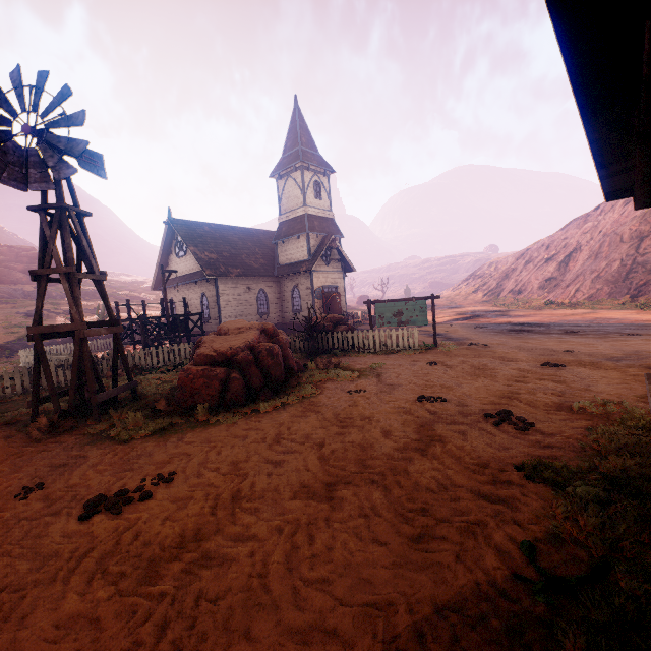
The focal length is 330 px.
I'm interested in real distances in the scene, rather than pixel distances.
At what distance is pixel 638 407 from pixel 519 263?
57.4 metres

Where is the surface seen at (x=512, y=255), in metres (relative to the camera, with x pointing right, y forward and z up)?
(36.31, 63.31, 13.55)

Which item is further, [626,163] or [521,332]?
[521,332]

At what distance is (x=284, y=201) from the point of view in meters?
27.5

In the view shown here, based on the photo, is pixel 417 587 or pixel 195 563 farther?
pixel 195 563

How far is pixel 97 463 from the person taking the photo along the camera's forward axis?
18.6ft

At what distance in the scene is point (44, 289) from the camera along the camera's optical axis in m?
7.96

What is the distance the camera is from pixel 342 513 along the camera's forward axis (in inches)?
147

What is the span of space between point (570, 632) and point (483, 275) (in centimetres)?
6812

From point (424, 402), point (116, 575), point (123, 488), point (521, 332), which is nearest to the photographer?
point (116, 575)

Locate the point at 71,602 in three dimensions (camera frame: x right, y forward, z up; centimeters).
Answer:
(-222, 285, -242)

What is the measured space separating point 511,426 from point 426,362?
592 cm

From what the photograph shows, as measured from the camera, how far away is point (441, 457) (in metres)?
4.79

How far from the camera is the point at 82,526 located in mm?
3916

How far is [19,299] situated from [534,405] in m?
51.3

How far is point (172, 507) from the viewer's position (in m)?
4.14

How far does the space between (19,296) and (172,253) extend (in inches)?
1105

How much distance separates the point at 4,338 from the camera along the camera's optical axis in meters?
26.6

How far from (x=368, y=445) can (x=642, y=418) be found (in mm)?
4523

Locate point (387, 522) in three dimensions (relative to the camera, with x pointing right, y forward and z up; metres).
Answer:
(0.67, 3.54, -2.14)

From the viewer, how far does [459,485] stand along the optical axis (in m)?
4.10

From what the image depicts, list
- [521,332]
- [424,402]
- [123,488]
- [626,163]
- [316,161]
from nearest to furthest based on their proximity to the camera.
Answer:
[626,163], [123,488], [424,402], [521,332], [316,161]

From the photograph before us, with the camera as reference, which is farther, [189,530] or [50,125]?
[50,125]
